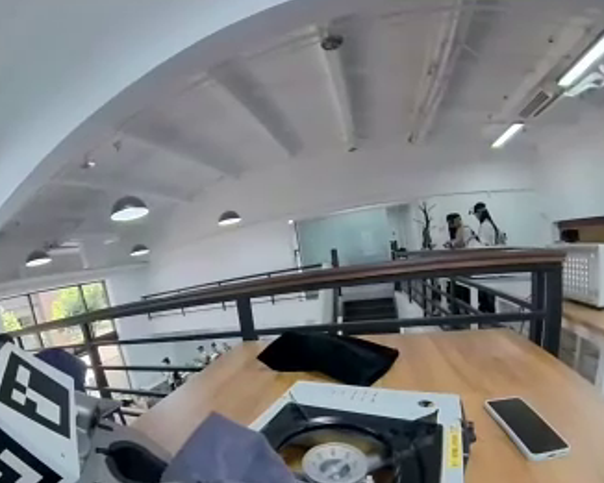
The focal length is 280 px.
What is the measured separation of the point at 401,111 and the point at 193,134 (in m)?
3.60

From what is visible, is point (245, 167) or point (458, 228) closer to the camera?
point (458, 228)

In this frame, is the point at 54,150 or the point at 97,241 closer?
the point at 54,150

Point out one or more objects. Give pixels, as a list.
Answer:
- phone (528, 426)

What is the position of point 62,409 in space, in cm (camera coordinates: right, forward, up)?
(-13.7, 10.1, -9.1)

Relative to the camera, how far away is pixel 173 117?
3.87 m

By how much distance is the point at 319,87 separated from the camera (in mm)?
4437

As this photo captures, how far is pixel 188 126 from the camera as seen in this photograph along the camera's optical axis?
4.23 metres

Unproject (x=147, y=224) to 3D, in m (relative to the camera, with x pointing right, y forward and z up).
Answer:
(-3.673, 6.314, 0.598)

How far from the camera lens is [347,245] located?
6563 mm

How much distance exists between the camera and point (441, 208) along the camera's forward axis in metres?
6.14

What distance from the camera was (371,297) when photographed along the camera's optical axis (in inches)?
257.85

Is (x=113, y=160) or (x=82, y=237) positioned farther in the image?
(x=82, y=237)

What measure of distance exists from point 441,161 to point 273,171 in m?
3.50

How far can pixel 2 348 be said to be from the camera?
94 millimetres

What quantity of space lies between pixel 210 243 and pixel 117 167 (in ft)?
8.90

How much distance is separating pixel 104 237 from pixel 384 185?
6169mm

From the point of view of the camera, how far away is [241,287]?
1186 millimetres
